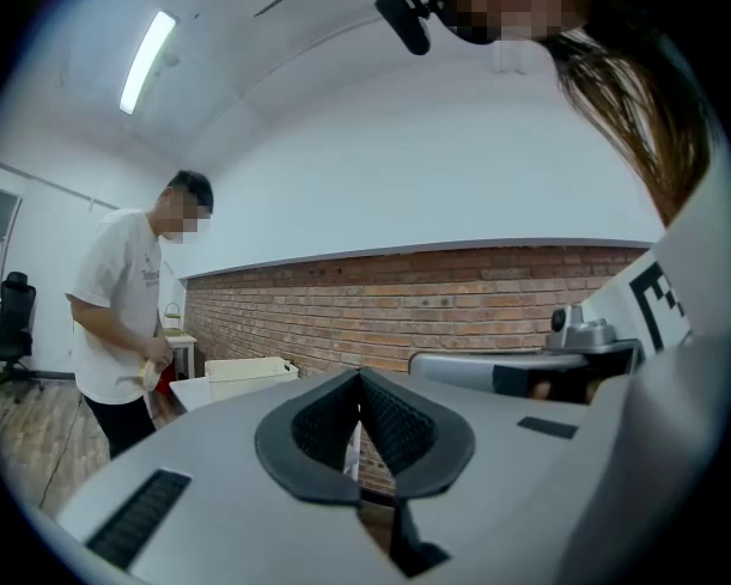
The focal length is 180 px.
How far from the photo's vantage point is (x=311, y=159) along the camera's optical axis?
0.971 m

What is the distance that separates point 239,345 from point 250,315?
28.5cm

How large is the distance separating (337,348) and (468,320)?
64.0 cm

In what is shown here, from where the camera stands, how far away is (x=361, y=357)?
860 millimetres

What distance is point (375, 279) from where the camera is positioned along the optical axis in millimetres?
888

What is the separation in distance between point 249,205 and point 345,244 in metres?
1.013

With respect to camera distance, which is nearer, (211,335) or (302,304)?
(302,304)

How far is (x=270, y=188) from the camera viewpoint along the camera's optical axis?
43.02 inches

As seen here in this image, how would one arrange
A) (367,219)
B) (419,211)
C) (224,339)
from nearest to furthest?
(419,211) < (367,219) < (224,339)

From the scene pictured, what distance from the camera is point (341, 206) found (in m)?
0.837

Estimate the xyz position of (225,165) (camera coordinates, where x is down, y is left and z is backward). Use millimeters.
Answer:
(-1570, 1727, -1581)

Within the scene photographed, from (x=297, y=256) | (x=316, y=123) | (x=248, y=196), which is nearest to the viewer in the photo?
(x=297, y=256)

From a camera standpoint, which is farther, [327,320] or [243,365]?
[327,320]

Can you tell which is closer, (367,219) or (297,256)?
(367,219)

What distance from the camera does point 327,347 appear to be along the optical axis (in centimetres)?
93.9

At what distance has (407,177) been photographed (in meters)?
0.720

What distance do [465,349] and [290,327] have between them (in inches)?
37.87

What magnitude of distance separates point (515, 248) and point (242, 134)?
2.761 m

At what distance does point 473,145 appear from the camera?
60.9 centimetres

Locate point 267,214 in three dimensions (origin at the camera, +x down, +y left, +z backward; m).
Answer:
(-0.525, 0.662, -1.063)

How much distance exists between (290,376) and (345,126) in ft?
4.745

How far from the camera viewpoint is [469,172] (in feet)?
2.025

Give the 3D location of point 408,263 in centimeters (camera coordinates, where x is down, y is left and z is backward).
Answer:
(-13.5, -20.4, -83.4)
